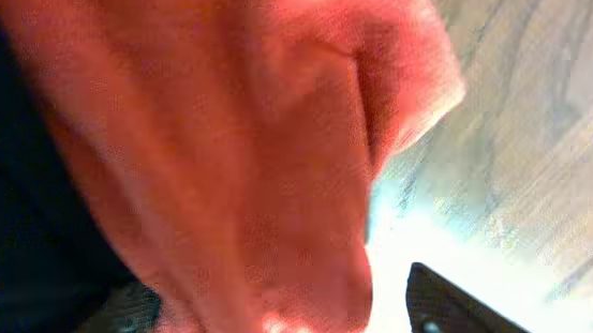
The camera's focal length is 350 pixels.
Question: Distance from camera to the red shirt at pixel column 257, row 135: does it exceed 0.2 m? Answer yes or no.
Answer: no

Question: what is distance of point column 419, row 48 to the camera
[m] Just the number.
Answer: 0.094

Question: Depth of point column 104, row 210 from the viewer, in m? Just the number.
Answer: 0.089

